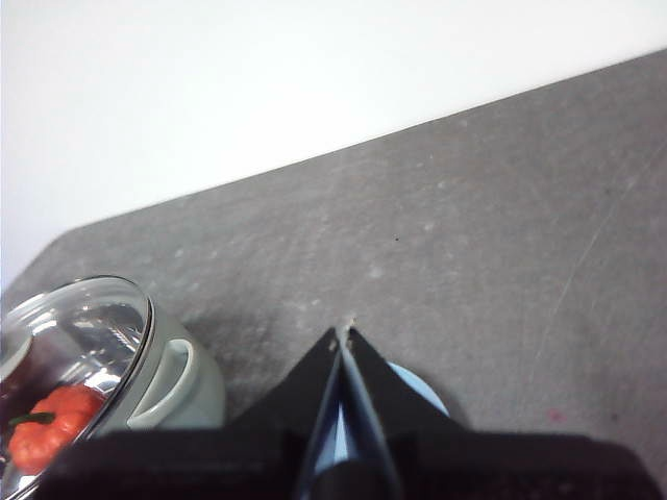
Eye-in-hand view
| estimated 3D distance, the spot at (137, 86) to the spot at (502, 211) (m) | 0.62 |
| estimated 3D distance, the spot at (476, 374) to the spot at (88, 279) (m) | 0.37 |
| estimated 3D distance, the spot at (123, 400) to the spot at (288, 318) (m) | 0.22 |
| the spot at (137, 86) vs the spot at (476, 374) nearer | spot at (476, 374) |
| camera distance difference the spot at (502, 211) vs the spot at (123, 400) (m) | 0.19 |
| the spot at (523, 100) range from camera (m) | 0.68 |
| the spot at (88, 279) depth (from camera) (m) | 0.46 |
